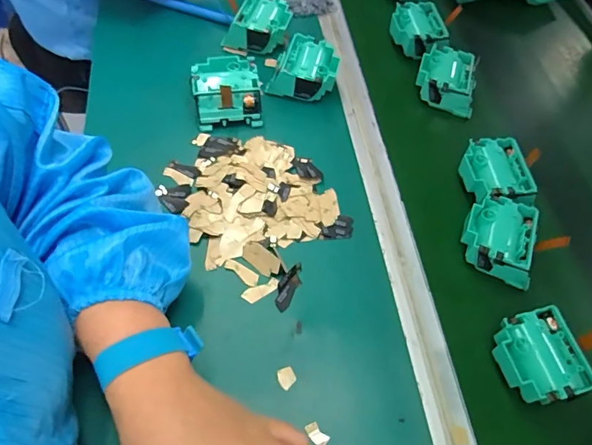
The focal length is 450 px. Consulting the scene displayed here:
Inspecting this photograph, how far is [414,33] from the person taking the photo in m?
0.612

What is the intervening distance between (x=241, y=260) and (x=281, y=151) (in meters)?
0.139

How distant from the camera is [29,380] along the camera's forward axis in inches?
9.50

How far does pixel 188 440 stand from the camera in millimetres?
257

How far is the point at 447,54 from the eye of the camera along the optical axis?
582 mm

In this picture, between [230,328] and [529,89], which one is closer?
[230,328]

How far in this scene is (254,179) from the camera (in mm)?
472

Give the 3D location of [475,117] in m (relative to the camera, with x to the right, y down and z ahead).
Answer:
(0.231, -0.135, 0.577)

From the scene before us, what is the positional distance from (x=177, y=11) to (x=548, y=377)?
0.617 m

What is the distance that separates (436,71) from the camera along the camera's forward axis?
1.881ft

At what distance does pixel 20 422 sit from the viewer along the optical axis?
0.229 m

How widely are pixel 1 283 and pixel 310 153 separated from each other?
0.338 metres

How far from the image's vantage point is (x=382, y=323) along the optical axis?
414mm

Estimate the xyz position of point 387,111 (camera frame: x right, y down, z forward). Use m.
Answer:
(0.125, -0.151, 0.614)

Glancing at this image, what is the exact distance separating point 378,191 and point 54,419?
1.177 ft

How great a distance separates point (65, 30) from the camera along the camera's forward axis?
2.383 ft

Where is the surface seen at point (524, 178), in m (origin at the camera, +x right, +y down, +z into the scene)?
(0.244, -0.046, 0.474)

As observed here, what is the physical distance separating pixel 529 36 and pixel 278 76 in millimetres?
421

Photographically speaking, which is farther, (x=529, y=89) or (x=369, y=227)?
(x=529, y=89)

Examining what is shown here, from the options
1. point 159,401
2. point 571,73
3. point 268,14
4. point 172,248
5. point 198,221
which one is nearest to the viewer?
point 159,401

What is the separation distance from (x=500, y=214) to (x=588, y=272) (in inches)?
4.91

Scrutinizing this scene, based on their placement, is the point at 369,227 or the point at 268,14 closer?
the point at 369,227

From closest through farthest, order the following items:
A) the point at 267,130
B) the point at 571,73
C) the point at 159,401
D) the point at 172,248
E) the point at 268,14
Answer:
the point at 159,401, the point at 172,248, the point at 267,130, the point at 268,14, the point at 571,73
